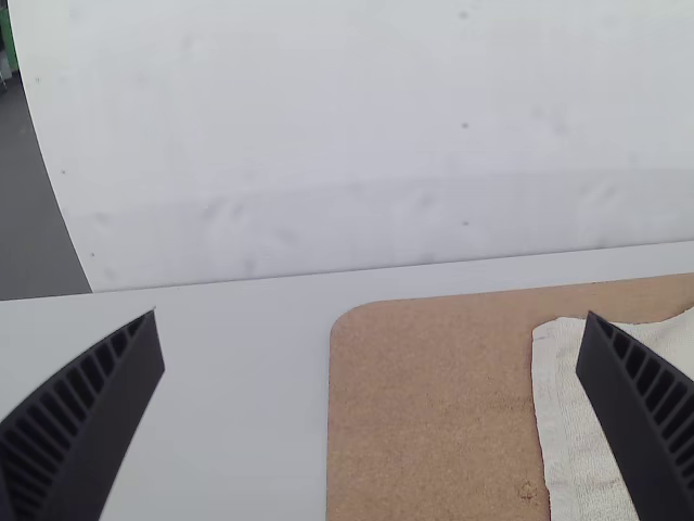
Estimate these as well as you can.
- For this photo, is pixel x=129, y=88 or pixel x=518, y=267 closer to the camera?
- Pixel x=518, y=267.
- I'm trying to figure out if pixel x=62, y=271 or the towel is closer to the camera. Which? (Use null if it's out of view.)
- The towel.
